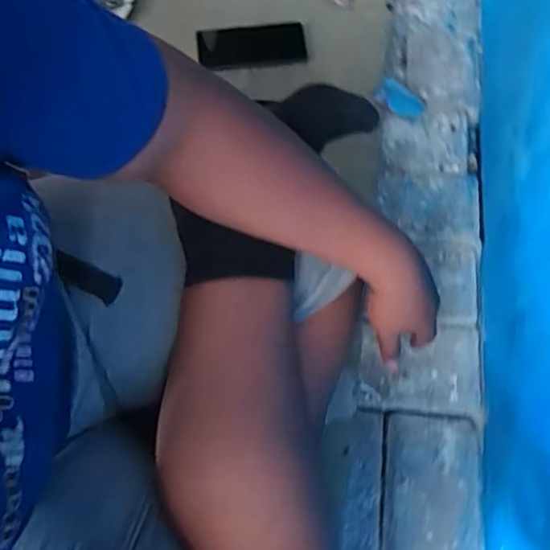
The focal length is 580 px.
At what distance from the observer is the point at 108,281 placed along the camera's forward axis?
1.774 ft

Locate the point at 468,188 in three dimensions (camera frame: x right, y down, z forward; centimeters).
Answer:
(26.3, -11.8, 78.4)

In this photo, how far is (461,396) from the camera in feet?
2.268

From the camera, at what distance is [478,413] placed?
686 millimetres

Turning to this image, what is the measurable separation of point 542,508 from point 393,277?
0.233 metres

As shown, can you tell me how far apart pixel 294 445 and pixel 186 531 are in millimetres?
151

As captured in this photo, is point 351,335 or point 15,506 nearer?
point 15,506

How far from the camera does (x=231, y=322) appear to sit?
0.509m

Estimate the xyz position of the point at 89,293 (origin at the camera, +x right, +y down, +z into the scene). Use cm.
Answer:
(-17.2, 1.8, 53.7)

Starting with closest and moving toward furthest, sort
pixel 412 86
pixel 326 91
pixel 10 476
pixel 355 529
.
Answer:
1. pixel 10 476
2. pixel 326 91
3. pixel 355 529
4. pixel 412 86

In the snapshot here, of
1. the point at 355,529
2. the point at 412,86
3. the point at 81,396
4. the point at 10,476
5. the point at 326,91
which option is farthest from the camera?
the point at 412,86

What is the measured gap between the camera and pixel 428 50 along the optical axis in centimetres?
88.0

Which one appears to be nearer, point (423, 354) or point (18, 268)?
point (18, 268)

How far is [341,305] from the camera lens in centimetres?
65.6

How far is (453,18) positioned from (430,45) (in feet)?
0.221

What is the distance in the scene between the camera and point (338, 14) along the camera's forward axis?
0.909m

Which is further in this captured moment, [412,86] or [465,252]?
[412,86]

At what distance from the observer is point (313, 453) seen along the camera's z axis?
0.603 m

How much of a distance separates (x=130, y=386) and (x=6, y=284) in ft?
0.762

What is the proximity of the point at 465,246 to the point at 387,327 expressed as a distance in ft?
0.818

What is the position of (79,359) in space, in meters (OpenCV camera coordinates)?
(-0.172, 0.074, 0.507)

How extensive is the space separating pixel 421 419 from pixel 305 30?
602mm

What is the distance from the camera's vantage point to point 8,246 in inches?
13.10
